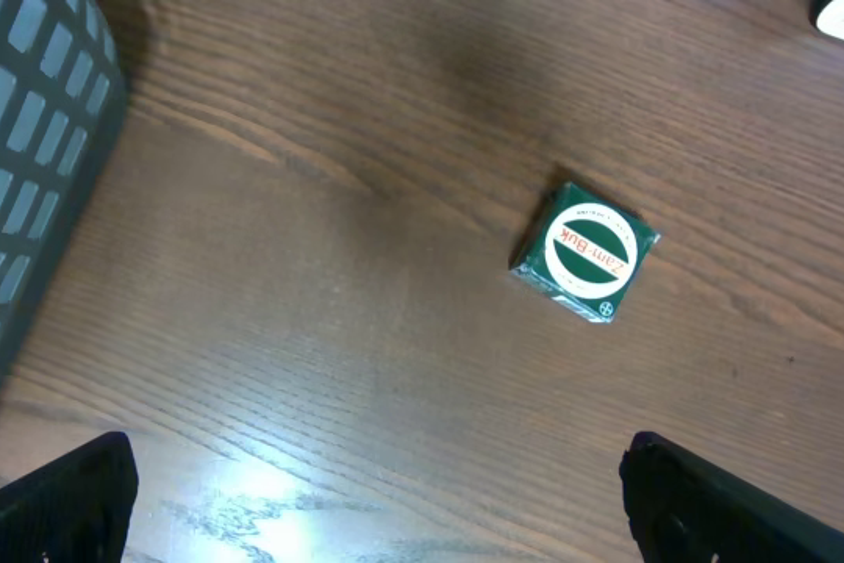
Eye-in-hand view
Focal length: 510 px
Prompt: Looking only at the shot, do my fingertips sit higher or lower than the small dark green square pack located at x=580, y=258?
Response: lower

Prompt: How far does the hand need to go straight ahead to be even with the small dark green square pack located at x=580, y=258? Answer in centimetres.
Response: 20.3 cm

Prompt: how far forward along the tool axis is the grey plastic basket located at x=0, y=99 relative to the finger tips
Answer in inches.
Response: 5.5 in

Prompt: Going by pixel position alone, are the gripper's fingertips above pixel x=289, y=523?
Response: yes

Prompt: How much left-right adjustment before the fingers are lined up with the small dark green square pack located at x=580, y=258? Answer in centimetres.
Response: right: 12.2 cm

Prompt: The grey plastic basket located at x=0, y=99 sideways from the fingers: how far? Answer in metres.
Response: left: 0.148 m

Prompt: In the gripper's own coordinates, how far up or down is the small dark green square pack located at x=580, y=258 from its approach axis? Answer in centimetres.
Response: down: 4.6 cm

